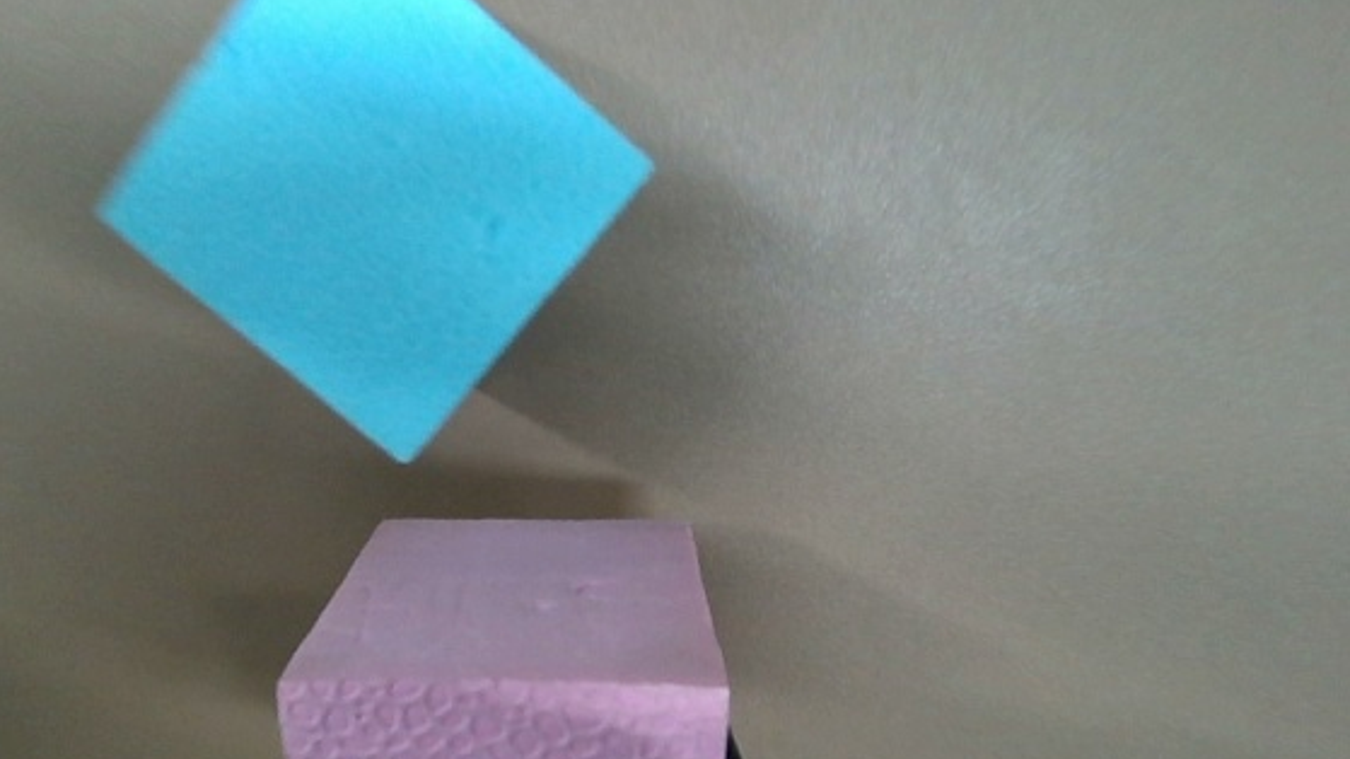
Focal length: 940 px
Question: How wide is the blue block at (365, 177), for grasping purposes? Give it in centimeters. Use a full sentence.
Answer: The estimated width of the blue block at (365, 177) is 6 centimetres.

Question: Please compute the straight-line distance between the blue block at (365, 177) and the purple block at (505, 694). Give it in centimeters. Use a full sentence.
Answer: The distance of the blue block at (365, 177) from the purple block at (505, 694) is about 7 centimetres.

